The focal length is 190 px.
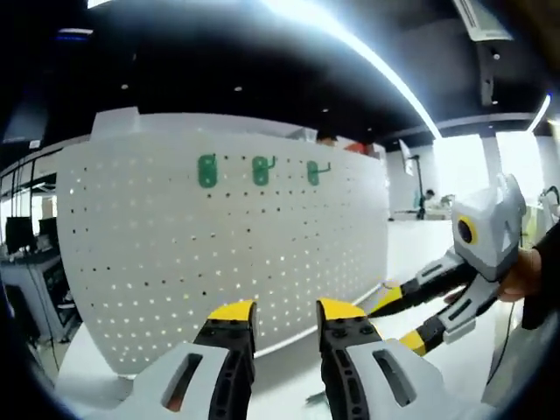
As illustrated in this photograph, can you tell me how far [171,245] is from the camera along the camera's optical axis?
199mm

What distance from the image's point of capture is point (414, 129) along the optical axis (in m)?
3.358

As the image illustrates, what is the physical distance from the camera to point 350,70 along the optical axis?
189.3cm

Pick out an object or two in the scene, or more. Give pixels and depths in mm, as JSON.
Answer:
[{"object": "white pegboard mounting plate", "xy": [219, 236], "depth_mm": 234}]

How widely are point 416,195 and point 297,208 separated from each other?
2.157 m

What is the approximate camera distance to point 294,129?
10.484 feet

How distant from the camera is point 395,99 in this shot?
245.5 cm

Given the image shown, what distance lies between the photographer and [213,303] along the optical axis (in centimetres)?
22.7

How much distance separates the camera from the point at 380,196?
452 mm

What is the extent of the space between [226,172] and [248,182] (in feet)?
0.117

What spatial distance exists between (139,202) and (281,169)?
0.211 metres

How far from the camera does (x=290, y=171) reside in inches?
11.59

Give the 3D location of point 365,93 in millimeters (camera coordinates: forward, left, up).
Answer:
(2372, -1345, 1997)

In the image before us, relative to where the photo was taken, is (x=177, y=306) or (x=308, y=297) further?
(x=308, y=297)

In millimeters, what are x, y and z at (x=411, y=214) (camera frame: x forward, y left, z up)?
(1829, -1517, -5)

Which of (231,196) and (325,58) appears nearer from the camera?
(231,196)

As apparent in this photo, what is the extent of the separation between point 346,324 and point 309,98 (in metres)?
3.056

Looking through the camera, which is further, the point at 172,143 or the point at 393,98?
the point at 393,98
